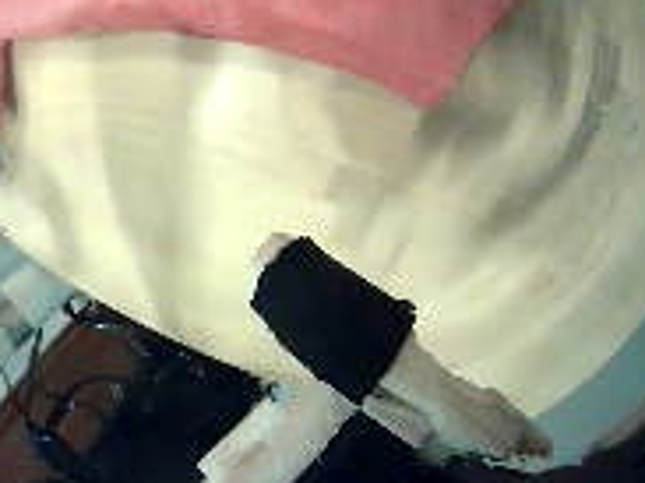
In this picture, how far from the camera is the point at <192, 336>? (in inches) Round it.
Along the camera's viewing axis, the point at <192, 336> is 10 inches out.

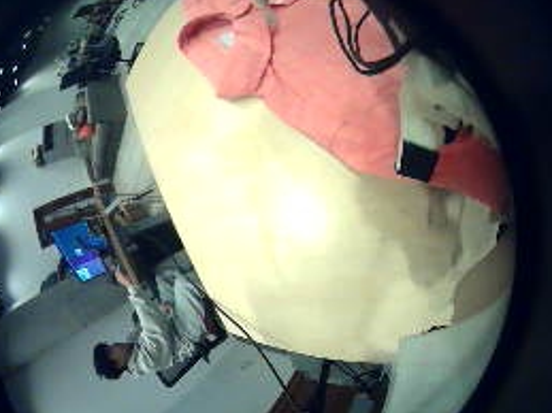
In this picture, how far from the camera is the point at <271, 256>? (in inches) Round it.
Along the camera's viewing axis, the point at <271, 256> is 8 inches out.

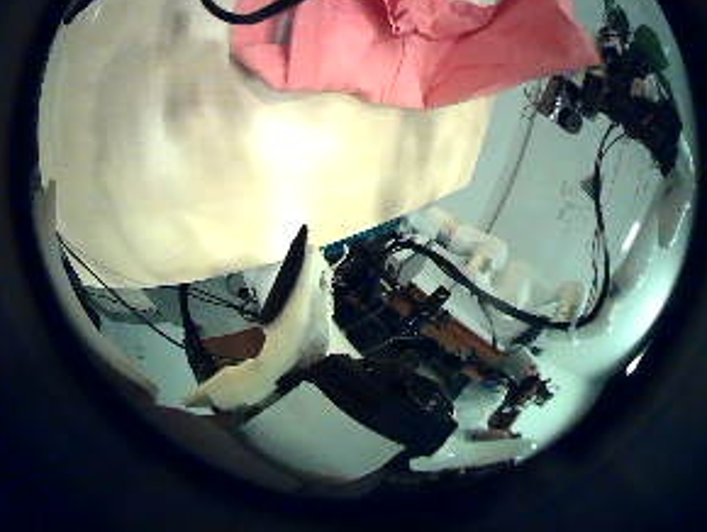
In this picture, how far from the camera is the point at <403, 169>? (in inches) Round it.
Along the camera's viewing axis, the point at <403, 169> is 13 inches out.

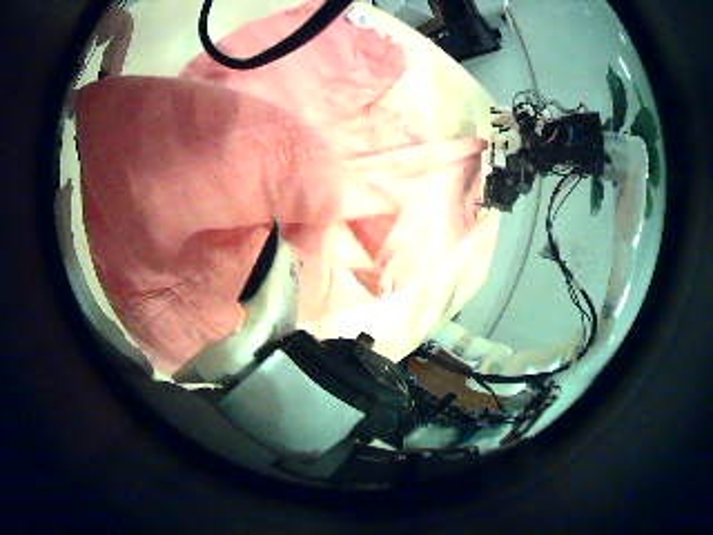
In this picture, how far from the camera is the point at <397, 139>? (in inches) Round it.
Along the camera's viewing axis, the point at <397, 139> is 8 inches out.

